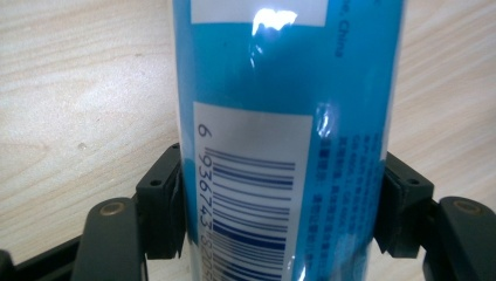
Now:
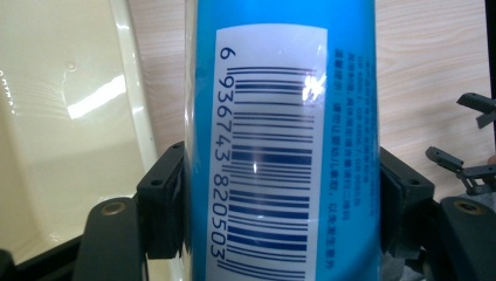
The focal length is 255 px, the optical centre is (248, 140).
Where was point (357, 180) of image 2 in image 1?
moved
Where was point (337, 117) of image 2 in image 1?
moved
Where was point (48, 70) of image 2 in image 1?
out of view
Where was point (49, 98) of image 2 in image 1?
out of view
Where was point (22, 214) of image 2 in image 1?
out of view
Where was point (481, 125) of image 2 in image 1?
out of view
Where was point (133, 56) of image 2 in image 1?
out of view
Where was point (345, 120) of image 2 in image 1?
moved
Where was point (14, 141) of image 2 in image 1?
out of view
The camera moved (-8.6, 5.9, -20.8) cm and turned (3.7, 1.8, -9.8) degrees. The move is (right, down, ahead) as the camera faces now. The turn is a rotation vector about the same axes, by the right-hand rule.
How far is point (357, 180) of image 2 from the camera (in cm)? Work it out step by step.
Match in image 1: it moved, so can't triangulate
Estimated depth: about 6.4 cm
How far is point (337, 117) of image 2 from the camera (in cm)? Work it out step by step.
Match in image 1: it moved, so can't triangulate
Estimated depth: about 6.1 cm
